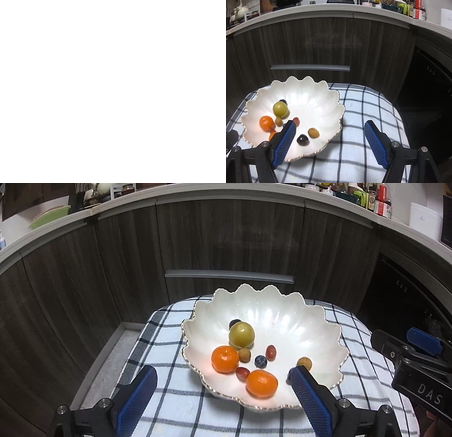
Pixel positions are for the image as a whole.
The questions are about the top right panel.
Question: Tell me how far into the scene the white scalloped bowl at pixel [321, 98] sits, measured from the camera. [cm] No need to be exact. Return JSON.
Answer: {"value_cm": 35}

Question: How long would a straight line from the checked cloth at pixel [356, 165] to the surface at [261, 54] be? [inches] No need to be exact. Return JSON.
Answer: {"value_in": 34}

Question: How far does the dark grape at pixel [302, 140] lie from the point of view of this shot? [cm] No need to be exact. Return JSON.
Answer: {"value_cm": 23}

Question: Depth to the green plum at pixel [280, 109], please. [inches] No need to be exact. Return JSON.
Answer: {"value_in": 11}

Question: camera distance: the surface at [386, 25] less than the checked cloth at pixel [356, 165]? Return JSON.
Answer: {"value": false}

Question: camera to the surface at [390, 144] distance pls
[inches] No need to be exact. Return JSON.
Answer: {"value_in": 3}

